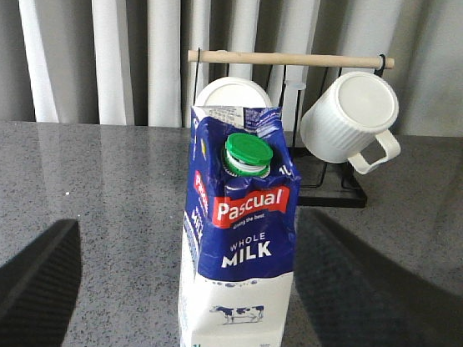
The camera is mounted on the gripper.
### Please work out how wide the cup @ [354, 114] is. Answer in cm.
9.8 cm

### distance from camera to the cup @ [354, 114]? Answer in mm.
437 mm

